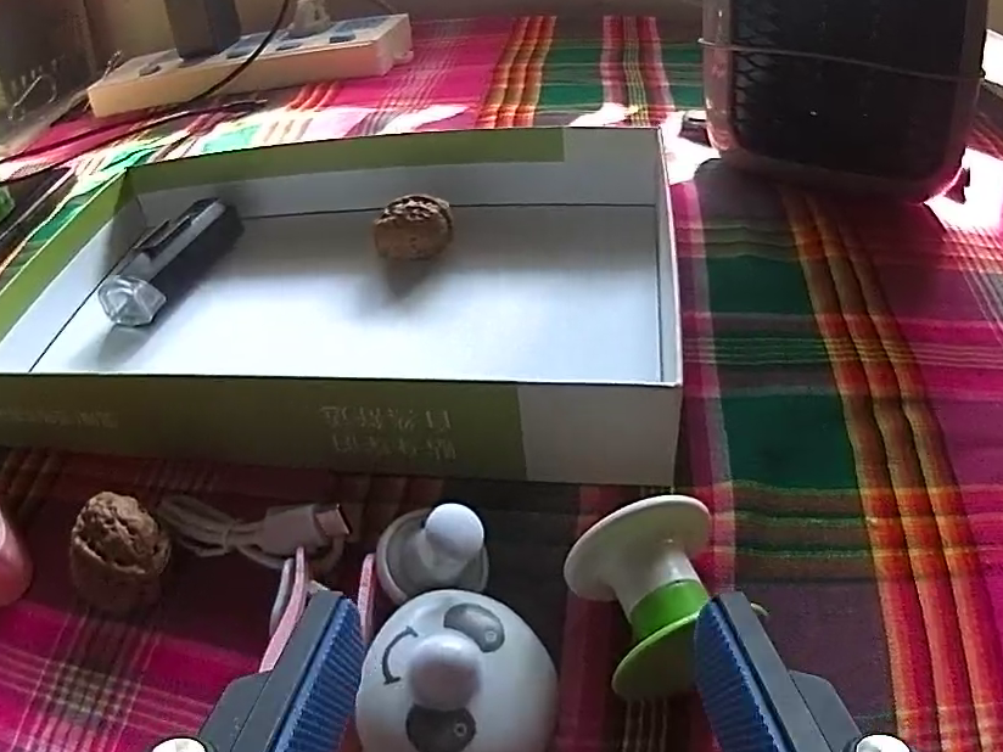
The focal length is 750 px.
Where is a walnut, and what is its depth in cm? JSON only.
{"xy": [415, 226], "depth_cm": 25.4}
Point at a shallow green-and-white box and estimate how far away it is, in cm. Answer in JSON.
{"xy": [524, 353], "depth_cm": 23.1}
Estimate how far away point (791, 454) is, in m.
0.195
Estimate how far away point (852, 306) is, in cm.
23.9
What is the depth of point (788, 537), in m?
0.176
